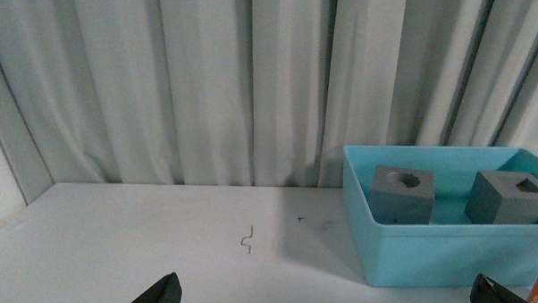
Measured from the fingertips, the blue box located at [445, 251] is 36.8 centimeters away.
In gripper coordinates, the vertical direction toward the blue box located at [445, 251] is down.
